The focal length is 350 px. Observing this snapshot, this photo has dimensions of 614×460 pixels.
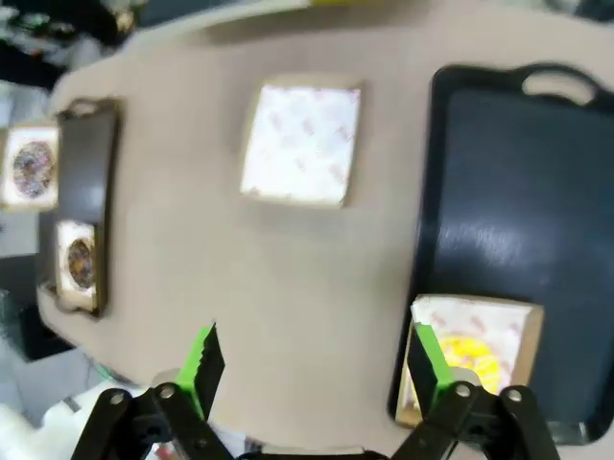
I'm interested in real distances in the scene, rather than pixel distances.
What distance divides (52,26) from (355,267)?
2721 mm

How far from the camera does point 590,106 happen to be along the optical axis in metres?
0.26

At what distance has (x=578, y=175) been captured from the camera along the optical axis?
279 mm

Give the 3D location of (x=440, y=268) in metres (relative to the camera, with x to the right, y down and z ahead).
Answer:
(0.136, 0.031, 0.340)

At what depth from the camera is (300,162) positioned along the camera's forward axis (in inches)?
15.60

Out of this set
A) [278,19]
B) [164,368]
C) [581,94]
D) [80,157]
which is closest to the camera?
[581,94]

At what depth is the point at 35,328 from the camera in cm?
108.2

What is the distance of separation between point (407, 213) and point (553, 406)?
0.953ft

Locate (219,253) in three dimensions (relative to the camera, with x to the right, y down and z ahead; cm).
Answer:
(-11.7, 2.0, 44.7)

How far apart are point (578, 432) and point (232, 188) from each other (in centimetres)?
53.6

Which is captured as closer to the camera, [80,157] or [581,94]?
[581,94]

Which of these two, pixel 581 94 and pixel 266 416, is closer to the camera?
pixel 581 94

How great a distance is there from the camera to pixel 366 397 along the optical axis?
0.38 metres

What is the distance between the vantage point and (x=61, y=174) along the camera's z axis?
59.9 cm

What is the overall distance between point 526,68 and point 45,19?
2636mm

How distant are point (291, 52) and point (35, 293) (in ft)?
4.78

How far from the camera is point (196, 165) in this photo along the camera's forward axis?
0.46 metres

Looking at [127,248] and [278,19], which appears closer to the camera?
[278,19]

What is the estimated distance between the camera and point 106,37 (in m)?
1.61

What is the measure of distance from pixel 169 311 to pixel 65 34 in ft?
8.55

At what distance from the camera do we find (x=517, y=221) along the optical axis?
1.008 ft

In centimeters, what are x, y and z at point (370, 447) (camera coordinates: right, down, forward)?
(8.0, 26.6, 38.4)

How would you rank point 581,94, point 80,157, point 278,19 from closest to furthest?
point 581,94
point 278,19
point 80,157
